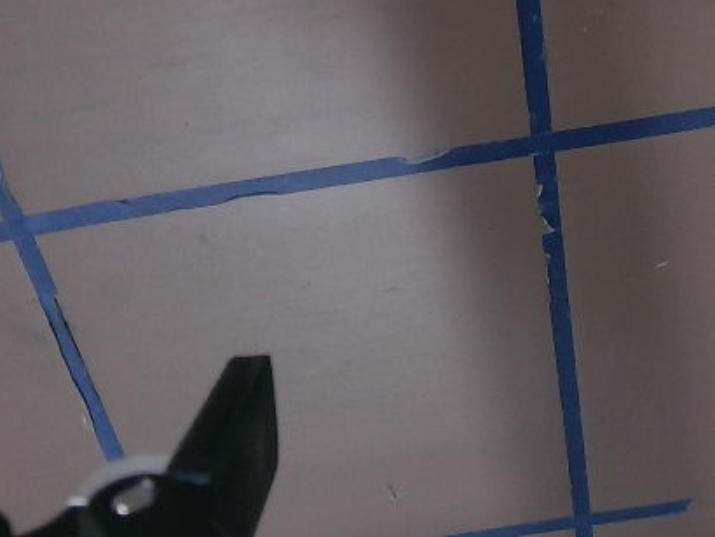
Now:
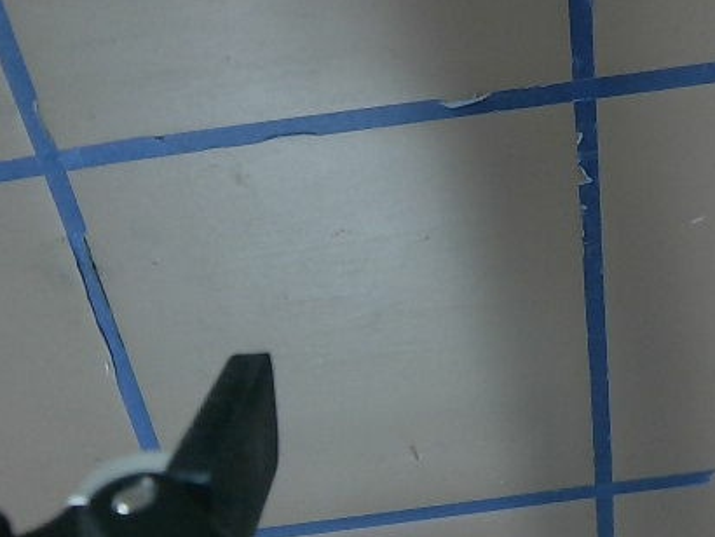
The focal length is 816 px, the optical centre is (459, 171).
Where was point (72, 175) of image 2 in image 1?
[39, 239]
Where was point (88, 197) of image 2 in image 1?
[56, 260]
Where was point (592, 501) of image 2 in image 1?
[571, 532]
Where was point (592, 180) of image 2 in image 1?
[554, 230]
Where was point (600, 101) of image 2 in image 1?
[559, 154]
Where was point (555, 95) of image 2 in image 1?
[513, 149]
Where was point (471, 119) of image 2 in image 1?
[432, 175]
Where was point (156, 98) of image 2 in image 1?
[118, 164]
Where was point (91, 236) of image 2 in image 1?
[62, 296]
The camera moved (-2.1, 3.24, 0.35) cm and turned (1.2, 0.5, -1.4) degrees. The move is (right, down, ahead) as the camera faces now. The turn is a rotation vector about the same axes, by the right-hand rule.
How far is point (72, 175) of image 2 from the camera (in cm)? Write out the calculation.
Same point in image 1: (39, 239)
Lens distortion: small
With the camera's turn undone = (39, 239) rotated by (-1.2, -0.5, 1.4) degrees = (27, 246)
Disparity in y = 246 - 175 = 71 px
Pixels from centre = 246 - 171 = 75 px
Depth = (focal length * move down - pixels from centre * move ahead) / disparity = (816 * 3.24 - 75 * 0.35) / 71 = (2643.84 - 26.25) / 71 = 2617.59 / 71 = 36.9 cm
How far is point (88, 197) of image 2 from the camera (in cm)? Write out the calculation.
Same point in image 1: (56, 260)
Lens distortion: small
With the camera's turn undone = (56, 260) rotated by (-1.2, -0.5, 1.4) degrees = (44, 268)
Disparity in y = 268 - 197 = 71 px
Pixels from centre = 268 - 171 = 97 px
Depth = (focal length * move down - pixels from centre * move ahead) / disparity = (816 * 3.24 - 97 * 0.35) / 71 = (2643.84 - 33.95) / 71 = 2609.89 / 71 = 36.8 cm
